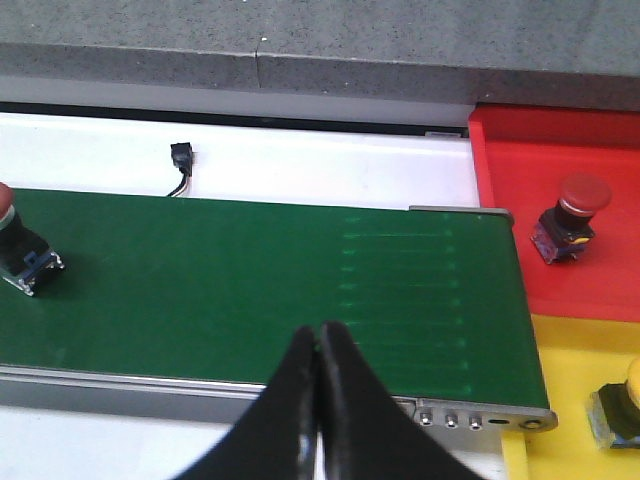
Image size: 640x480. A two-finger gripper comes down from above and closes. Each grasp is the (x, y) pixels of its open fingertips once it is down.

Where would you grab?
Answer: [[535, 200], [609, 232]]

